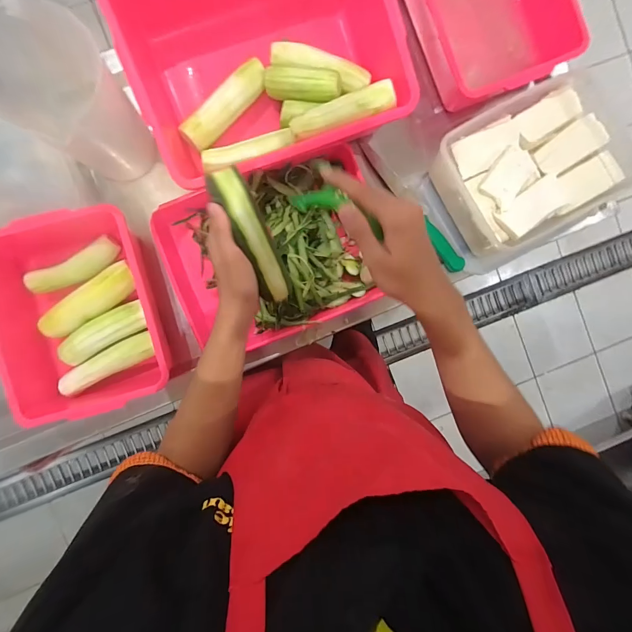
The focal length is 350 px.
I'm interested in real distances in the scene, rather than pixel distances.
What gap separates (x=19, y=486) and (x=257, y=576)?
1.848m

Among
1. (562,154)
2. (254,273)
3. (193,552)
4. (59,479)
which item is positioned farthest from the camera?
(59,479)

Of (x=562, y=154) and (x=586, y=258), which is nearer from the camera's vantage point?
(x=562, y=154)

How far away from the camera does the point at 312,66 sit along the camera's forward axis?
0.576 m

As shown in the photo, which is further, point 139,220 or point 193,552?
point 139,220

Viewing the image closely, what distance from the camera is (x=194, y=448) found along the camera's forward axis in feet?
1.293

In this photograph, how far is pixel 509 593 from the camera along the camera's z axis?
0.646 feet

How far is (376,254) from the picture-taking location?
0.334m

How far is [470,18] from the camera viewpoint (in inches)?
25.56

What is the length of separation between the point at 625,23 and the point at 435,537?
226.1 cm

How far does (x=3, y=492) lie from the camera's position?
56.62 inches

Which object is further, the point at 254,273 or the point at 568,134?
the point at 568,134

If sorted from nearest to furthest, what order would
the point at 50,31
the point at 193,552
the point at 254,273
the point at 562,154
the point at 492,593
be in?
the point at 492,593
the point at 193,552
the point at 254,273
the point at 50,31
the point at 562,154

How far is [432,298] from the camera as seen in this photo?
341 mm

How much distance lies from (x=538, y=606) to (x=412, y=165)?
641 mm

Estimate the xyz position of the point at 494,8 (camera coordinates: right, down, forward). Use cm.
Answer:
(32.8, -56.3, 64.0)

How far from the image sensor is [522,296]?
1.565 m

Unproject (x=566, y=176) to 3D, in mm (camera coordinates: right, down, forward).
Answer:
(419, -232, 581)

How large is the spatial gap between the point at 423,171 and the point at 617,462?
169.6 cm

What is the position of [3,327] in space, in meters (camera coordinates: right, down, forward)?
(-0.494, 0.019, 0.546)

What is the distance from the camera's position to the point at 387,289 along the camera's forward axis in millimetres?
347

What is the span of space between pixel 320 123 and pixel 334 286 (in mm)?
262

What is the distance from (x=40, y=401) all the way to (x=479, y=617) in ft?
2.079
